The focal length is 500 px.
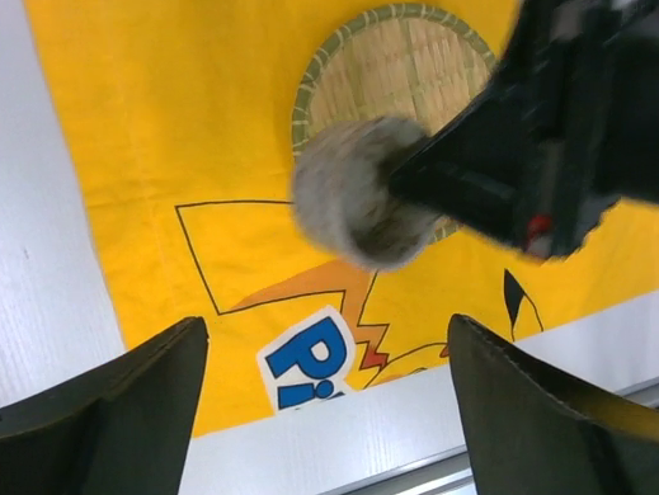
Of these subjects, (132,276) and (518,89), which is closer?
(518,89)

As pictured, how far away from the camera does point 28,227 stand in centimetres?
33.0

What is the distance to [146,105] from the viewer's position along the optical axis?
0.33 m

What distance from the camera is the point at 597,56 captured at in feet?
0.54

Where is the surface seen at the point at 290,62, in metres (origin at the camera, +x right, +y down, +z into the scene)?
(-0.028, -0.131, 0.355)

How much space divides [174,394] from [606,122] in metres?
0.16

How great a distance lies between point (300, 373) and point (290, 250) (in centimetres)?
10.7

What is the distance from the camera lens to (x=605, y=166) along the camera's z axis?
0.588 feet

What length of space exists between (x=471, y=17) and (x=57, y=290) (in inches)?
14.48

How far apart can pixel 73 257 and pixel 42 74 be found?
0.395 feet

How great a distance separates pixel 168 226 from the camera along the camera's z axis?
0.35m

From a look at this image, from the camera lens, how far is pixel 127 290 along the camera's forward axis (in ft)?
1.17

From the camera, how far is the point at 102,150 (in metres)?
0.33

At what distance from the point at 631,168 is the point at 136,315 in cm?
32.1

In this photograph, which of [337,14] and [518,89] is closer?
[518,89]

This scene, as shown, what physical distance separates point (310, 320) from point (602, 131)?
276mm

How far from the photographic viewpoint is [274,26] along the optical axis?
34.6 cm

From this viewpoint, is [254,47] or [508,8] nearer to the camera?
[254,47]

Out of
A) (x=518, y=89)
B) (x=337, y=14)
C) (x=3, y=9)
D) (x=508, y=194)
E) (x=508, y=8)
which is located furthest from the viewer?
(x=508, y=8)

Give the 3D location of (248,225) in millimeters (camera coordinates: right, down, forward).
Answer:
(-61, -16, 372)

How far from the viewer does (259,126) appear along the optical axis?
0.36m

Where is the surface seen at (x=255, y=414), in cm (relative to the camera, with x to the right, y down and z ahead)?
(-6.2, 14.0, 41.0)

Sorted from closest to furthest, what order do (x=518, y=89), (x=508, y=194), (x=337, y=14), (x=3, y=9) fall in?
1. (x=518, y=89)
2. (x=508, y=194)
3. (x=3, y=9)
4. (x=337, y=14)
